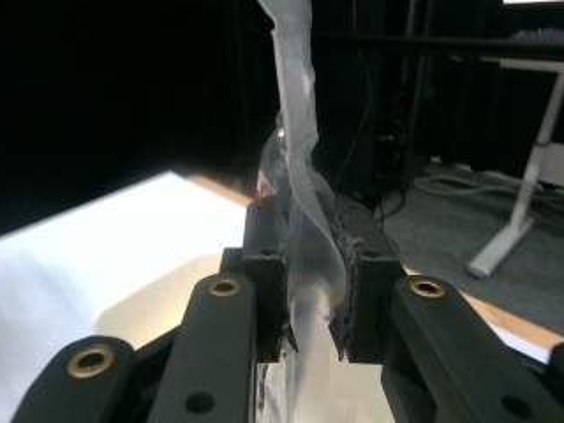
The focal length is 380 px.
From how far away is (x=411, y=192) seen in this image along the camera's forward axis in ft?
6.372

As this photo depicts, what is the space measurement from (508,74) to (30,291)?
1972mm

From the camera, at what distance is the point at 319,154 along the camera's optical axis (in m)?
1.646

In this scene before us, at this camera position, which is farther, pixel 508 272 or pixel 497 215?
pixel 497 215

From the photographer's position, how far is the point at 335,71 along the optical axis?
1.443 meters

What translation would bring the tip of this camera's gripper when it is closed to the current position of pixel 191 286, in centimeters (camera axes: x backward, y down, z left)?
(-22.9, 6.1, 8.6)

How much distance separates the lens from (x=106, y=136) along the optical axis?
3.995 ft

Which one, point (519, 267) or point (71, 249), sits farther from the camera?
point (519, 267)

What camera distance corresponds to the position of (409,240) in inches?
62.73

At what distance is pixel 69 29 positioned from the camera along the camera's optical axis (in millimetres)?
1029

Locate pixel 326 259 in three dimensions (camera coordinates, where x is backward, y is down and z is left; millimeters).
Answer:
(-81, 10, -9)

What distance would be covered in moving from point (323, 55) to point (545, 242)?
1142mm

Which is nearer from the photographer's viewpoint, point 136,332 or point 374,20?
point 136,332

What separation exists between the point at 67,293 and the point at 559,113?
170.9 centimetres

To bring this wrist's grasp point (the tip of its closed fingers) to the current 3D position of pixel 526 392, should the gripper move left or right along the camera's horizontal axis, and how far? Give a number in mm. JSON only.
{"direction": "right", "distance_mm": 26}

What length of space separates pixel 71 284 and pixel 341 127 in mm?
1279

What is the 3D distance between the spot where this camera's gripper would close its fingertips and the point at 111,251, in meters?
0.461

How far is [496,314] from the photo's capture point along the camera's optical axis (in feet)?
1.378

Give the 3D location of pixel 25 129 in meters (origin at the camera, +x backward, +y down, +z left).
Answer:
(-1.011, -0.224, 0.701)

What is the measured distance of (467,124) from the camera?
1968mm

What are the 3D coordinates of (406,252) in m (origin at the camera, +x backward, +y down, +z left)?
(-1.525, 0.162, -0.485)

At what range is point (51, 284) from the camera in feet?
1.478

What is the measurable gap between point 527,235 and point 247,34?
137.0 cm

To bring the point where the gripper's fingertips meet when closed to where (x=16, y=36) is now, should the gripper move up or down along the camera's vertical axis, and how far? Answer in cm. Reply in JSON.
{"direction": "up", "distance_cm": 45.2}

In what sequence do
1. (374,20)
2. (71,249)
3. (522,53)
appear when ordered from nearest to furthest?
(71,249) → (522,53) → (374,20)

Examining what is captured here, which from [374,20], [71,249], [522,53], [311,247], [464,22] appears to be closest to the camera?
[311,247]

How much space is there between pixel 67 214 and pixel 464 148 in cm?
197.3
